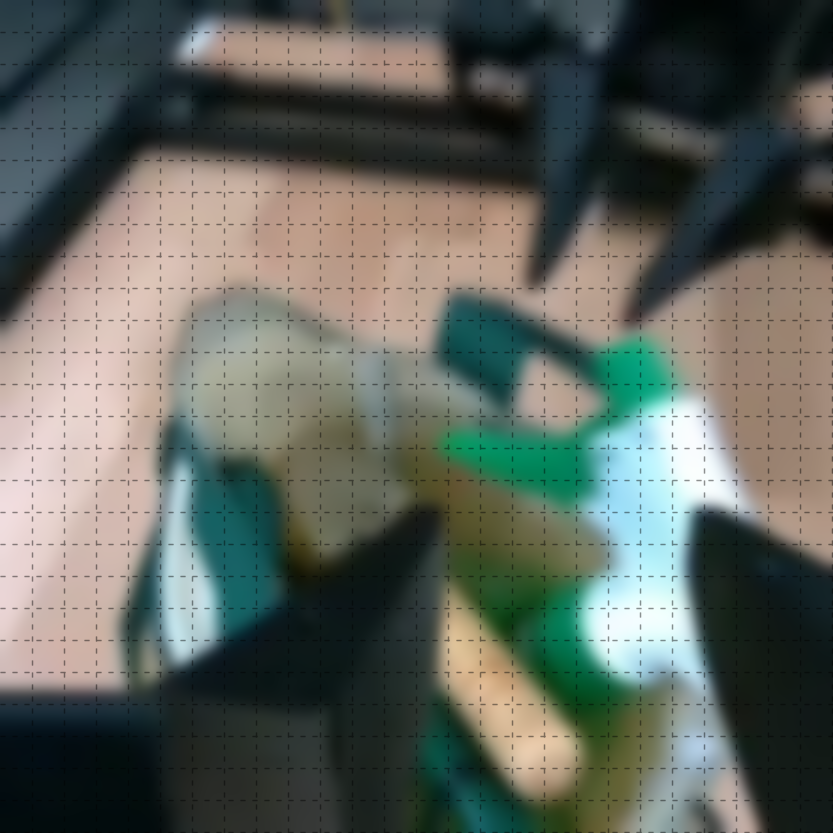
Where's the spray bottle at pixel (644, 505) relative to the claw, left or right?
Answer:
right
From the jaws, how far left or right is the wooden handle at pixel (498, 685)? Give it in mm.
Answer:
9 millimetres to the left
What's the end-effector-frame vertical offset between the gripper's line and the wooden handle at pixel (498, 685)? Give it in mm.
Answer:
63 millimetres down
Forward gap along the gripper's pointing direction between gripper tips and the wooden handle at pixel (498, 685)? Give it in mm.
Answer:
~46 millimetres
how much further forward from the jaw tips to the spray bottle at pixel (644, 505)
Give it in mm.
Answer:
~46 millimetres
